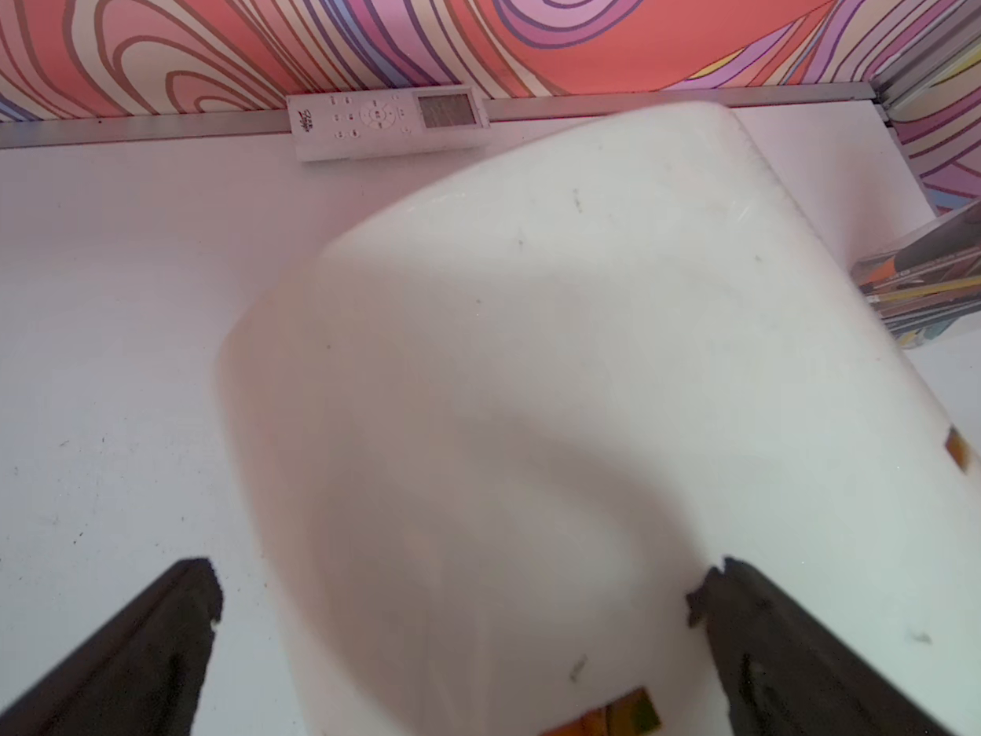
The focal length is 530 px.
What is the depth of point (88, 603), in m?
0.276
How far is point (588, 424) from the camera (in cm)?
11.0
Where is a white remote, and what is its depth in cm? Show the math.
Pixel: (383, 122)
Endpoints: (291, 128), (486, 115)
Apparent span = sqrt((486 - 291)**2 + (128 - 115)**2) = 195 px
Physical span ~ 15.1 cm
Distance from the camera = focal length * physical span / apparent span = 530 * 15.1 / 195 = 41.0 cm
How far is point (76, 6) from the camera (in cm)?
32.0
